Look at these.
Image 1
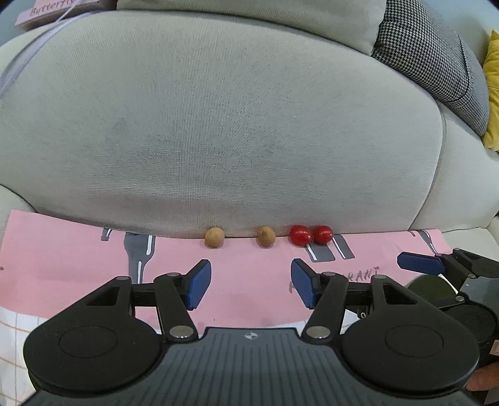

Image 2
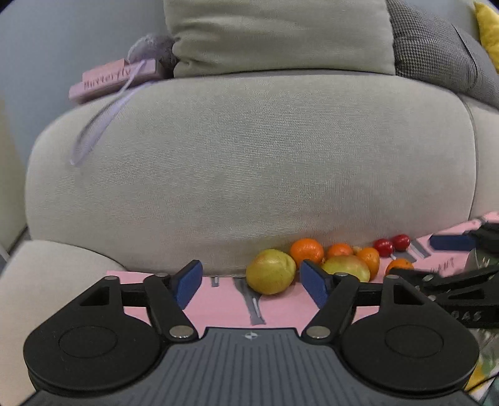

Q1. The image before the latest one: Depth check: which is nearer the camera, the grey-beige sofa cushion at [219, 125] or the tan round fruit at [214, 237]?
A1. the grey-beige sofa cushion

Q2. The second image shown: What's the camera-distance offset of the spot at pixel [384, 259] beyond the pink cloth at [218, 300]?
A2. ~1.8 inches

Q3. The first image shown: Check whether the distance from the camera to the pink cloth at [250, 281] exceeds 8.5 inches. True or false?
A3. true

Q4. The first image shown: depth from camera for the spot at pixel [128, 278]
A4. ~3.6 inches

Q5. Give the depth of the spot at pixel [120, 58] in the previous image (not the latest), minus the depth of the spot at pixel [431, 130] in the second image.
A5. -4.6 inches

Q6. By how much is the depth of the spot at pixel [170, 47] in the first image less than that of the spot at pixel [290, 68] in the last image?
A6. 4.1 inches

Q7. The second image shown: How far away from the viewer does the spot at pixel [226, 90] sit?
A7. ~11.5 inches

